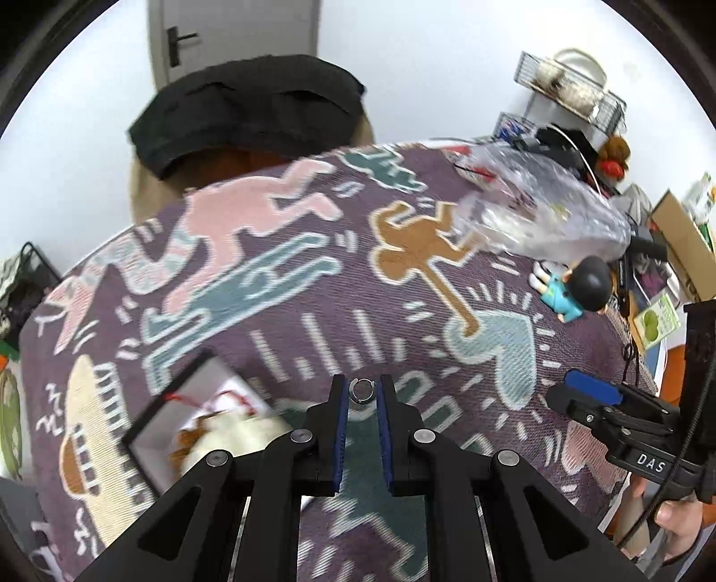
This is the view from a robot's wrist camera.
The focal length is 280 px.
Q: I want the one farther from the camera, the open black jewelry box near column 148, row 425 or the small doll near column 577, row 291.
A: the small doll
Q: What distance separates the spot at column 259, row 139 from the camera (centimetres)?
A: around 41.6 cm
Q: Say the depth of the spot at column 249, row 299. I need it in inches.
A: around 9.7 in
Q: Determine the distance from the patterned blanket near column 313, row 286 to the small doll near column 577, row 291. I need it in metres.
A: around 0.283 m
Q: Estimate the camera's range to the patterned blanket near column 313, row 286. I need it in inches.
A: around 10.3 in
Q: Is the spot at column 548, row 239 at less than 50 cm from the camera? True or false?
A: true
